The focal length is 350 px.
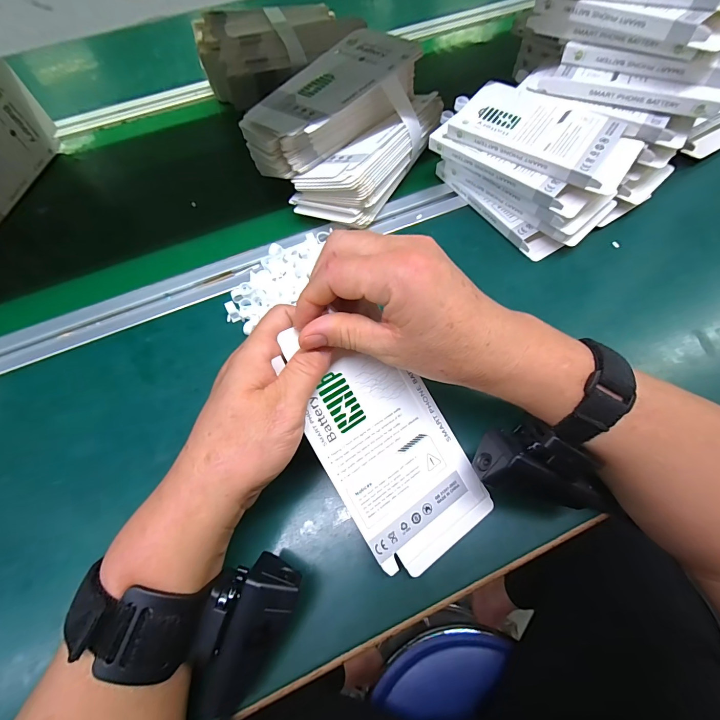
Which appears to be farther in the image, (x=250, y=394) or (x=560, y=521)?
(x=560, y=521)

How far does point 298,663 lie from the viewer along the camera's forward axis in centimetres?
20.9

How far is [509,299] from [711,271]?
0.188 meters

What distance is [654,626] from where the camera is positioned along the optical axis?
1.305ft

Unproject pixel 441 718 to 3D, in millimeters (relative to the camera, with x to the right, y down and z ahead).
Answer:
(104, 457, 443)

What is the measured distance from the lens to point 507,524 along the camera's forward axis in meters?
0.240

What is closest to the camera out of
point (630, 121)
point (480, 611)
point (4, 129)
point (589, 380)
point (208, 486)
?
point (208, 486)

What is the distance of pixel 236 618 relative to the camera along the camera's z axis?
0.180 m

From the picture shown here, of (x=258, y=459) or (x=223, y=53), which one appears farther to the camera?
(x=223, y=53)

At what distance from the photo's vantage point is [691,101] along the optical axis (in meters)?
0.280

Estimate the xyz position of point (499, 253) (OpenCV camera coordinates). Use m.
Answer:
(0.136, -0.104, 0.339)

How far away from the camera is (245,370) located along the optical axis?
0.186m

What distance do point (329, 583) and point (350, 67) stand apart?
436 mm

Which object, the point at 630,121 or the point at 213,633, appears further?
the point at 630,121

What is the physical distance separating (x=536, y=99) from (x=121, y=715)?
509 millimetres

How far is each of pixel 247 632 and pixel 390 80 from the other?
16.74 inches

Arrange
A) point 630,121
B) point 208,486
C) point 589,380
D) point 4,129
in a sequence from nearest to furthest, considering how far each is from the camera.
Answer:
point 208,486
point 589,380
point 630,121
point 4,129

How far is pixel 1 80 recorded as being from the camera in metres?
0.369

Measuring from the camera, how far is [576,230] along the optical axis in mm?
311

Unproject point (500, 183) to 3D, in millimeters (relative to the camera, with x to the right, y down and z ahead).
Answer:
(129, -162, 320)

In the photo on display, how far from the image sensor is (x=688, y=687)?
0.365m

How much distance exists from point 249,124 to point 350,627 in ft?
1.390

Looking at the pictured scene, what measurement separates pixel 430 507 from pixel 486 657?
0.409 metres
